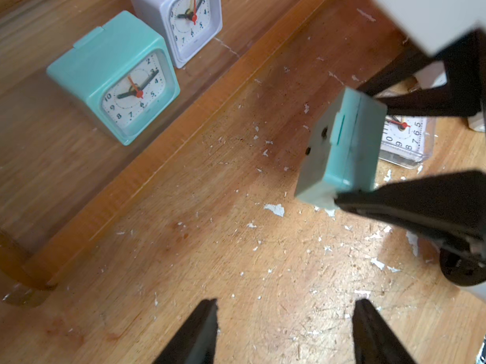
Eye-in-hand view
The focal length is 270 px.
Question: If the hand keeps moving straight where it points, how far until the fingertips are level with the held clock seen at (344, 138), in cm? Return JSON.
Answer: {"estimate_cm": 8.7}

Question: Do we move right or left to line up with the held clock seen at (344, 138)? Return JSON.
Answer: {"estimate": "right"}

